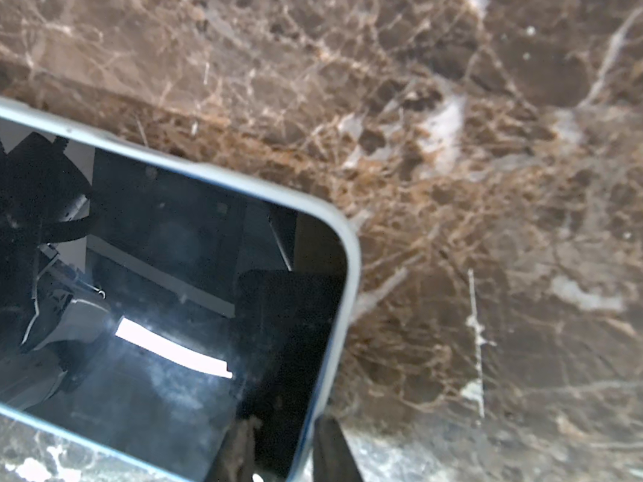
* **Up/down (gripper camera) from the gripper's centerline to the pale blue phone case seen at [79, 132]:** up
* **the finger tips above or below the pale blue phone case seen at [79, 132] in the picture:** below
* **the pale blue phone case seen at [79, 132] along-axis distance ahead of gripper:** 2.9 centimeters
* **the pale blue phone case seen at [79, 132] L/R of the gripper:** left
